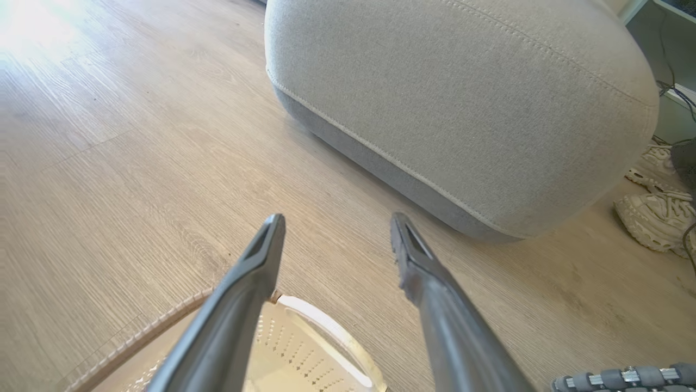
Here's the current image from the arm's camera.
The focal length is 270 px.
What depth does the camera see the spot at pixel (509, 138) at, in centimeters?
31.9 centimeters.
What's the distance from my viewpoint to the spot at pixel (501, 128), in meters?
0.319 meters.
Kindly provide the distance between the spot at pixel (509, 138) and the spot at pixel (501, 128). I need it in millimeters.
16 millimeters.
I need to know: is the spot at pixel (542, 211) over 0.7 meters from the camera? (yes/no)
No.
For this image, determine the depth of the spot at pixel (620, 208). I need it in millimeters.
675 millimeters.
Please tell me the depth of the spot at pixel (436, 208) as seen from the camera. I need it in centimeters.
46.2 centimeters.
